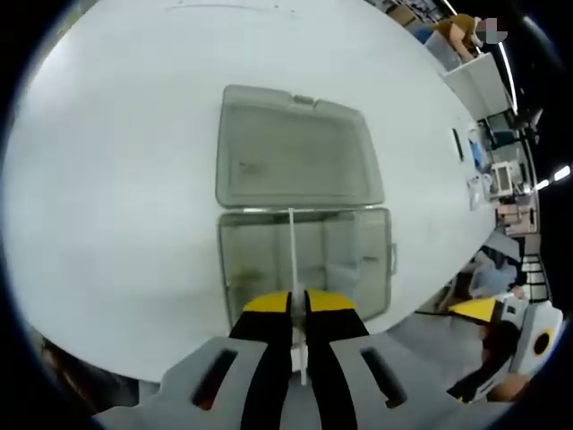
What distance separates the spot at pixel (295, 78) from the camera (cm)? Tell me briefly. Somewhere near 20.7 cm.
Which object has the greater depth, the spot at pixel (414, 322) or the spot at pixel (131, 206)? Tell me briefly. My answer is the spot at pixel (414, 322).
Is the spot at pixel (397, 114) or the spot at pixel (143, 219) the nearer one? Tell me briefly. The spot at pixel (143, 219), by the look of it.
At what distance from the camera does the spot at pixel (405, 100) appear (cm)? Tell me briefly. Somewhere near 31.2 cm.
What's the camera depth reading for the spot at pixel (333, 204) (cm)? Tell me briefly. It's 16.7 cm away.
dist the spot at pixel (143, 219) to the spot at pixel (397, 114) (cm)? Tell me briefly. Roughly 40.7 cm in a straight line.
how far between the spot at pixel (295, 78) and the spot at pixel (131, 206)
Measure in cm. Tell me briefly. About 23.9 cm apart.
